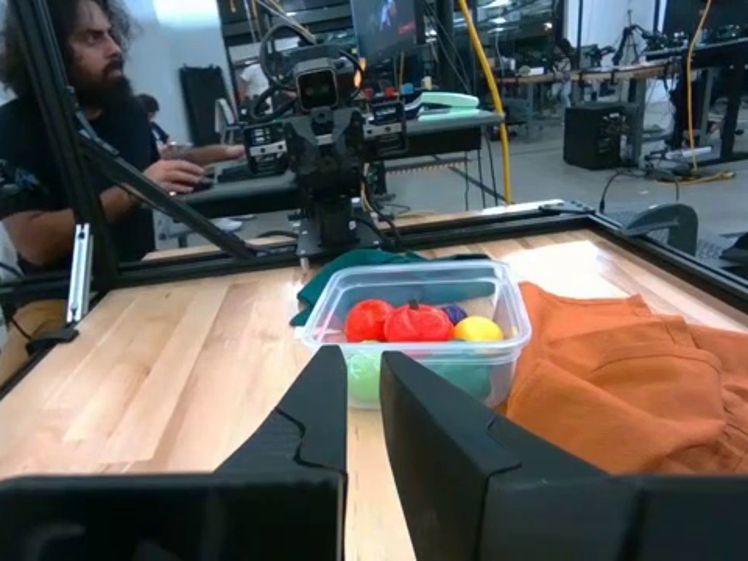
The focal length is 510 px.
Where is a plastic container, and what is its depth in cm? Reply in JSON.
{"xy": [474, 285], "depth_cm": 50.3}
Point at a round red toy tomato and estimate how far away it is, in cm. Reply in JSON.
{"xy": [370, 312], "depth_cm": 43.5}
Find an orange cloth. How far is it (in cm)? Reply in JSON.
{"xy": [658, 395], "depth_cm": 31.6}
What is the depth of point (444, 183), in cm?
393.5
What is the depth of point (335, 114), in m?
0.55
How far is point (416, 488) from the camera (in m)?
0.09
